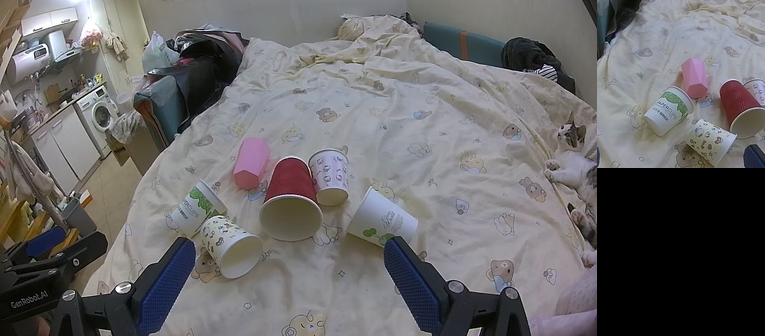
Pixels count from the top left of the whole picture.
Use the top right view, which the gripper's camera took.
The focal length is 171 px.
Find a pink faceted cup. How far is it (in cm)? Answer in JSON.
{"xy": [694, 80], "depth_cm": 40.3}
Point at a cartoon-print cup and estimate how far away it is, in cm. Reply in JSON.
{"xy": [710, 141], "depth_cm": 26.6}
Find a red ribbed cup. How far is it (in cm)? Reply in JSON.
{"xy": [743, 109], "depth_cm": 30.1}
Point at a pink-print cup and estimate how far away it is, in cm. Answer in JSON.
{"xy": [757, 93], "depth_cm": 37.2}
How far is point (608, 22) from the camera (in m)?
0.598
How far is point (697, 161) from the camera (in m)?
0.287
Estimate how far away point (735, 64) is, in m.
0.540
